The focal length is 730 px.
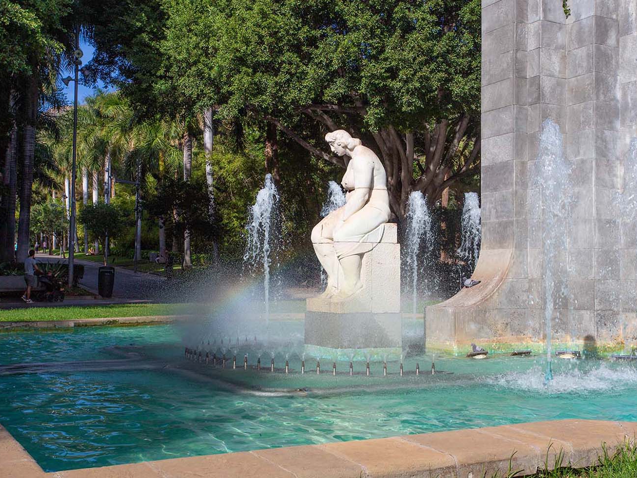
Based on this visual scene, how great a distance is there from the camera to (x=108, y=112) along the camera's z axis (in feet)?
222

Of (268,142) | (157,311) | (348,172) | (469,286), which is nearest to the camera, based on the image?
(348,172)

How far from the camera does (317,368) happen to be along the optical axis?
29.0 ft

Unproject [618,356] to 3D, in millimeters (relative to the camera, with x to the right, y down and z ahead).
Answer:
(4511, 1761, 11065)

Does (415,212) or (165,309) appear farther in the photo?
(415,212)

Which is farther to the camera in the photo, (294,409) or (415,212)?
(415,212)

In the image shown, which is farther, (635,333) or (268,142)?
(268,142)

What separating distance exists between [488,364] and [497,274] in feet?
7.20

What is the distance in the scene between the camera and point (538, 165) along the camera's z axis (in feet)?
40.0

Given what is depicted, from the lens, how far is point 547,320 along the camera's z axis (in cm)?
1081

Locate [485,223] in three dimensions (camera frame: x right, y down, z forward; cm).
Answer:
(291, -27, 1279)

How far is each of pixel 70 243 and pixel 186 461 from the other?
2554cm

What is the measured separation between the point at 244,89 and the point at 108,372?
613 inches

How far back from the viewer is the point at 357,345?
33.4 ft

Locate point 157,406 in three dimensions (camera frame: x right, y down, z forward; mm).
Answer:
(-1545, 1603, 7008)

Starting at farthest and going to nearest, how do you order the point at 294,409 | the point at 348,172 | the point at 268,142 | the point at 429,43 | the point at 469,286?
the point at 268,142, the point at 429,43, the point at 469,286, the point at 348,172, the point at 294,409

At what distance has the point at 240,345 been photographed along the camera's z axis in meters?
11.8

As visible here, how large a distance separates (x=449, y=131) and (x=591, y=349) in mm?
23071

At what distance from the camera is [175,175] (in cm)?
4665

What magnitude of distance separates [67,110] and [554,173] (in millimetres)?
67958

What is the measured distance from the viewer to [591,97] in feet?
40.0

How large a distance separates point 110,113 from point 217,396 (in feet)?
213

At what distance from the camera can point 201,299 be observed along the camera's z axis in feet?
78.5
